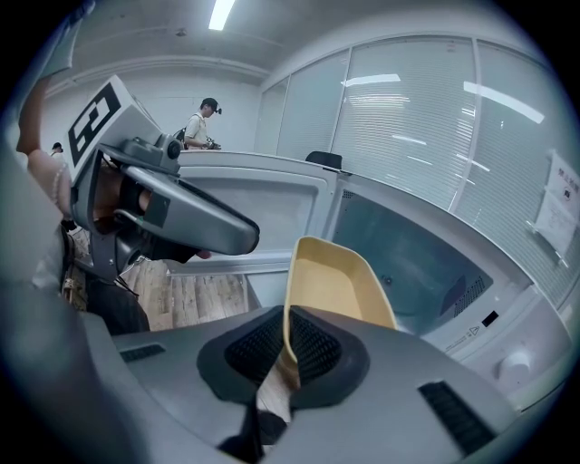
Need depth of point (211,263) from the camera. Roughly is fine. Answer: About 10 inches.
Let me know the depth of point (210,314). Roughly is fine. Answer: It's roughly 32 inches from the lens.
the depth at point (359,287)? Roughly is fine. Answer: Somewhere near 7 inches.
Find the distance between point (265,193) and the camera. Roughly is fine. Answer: It's roughly 9 inches from the lens.
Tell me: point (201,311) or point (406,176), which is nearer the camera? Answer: Point (406,176), by the look of it.
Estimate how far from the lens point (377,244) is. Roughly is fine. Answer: Estimated at 16 inches.
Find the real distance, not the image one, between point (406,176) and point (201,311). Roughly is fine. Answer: Around 66 inches, point to point.
